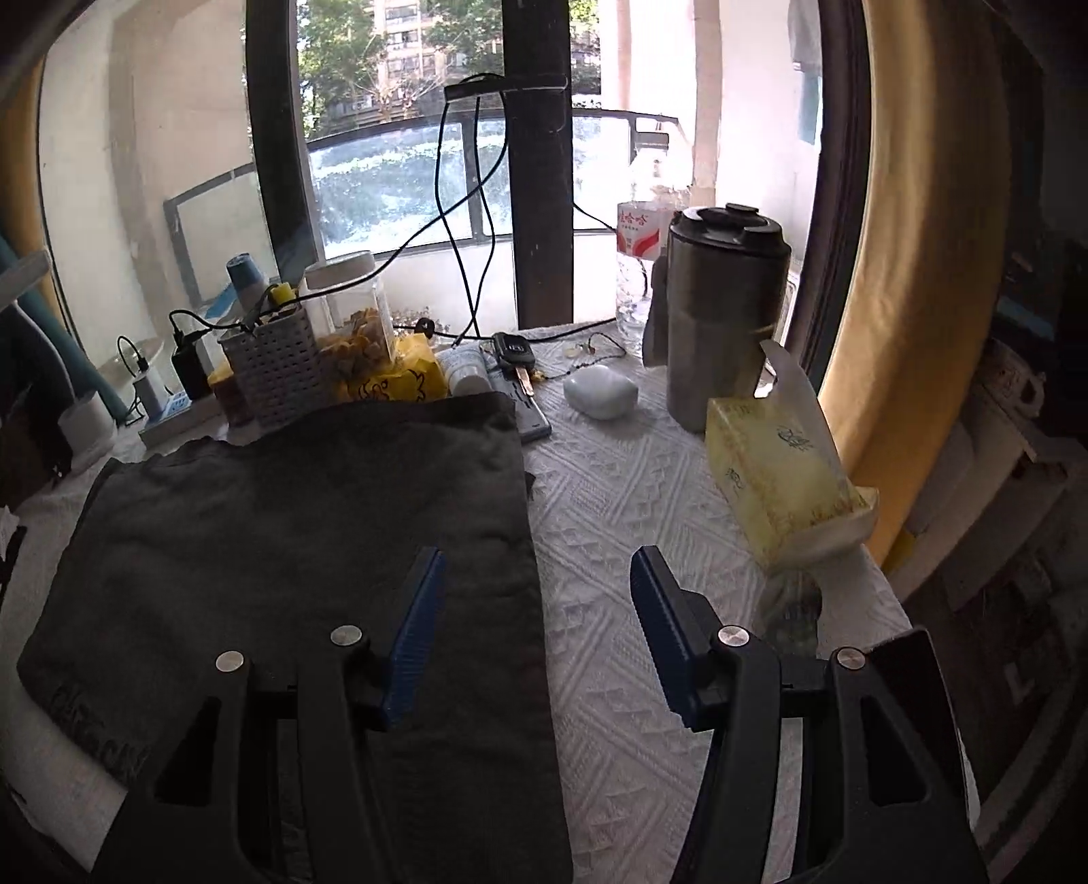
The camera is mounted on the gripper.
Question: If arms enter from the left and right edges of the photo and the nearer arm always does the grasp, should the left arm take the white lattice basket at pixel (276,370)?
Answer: yes

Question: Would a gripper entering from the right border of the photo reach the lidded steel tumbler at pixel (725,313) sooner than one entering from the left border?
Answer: yes

